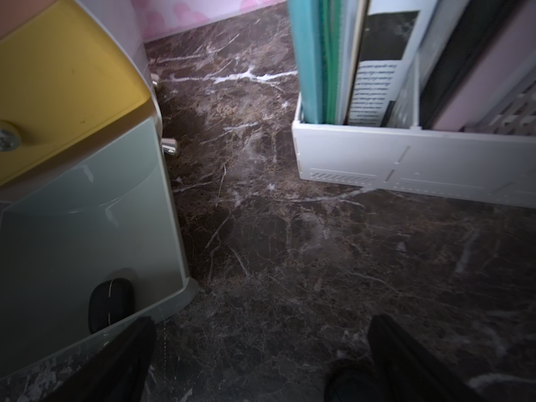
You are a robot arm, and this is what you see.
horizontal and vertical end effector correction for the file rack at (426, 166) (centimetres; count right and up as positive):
(13.0, 3.2)
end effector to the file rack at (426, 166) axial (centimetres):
10.8
